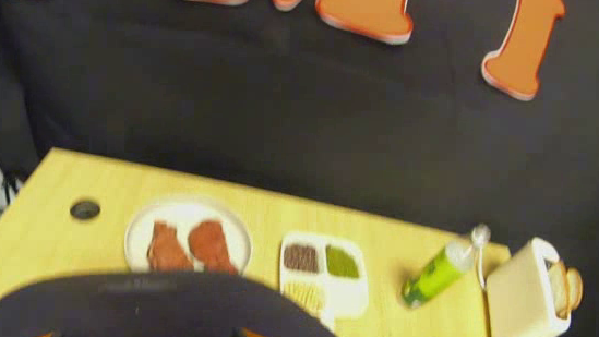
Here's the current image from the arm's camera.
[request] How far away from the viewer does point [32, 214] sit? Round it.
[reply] Measured from the camera, point [32, 214] is 46 cm away.
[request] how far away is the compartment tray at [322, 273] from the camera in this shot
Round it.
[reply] Measured from the camera, the compartment tray at [322, 273] is 56 cm away.
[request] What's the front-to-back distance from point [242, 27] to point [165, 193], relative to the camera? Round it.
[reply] Along the optical axis, point [165, 193] is offset behind point [242, 27] by 14 cm.
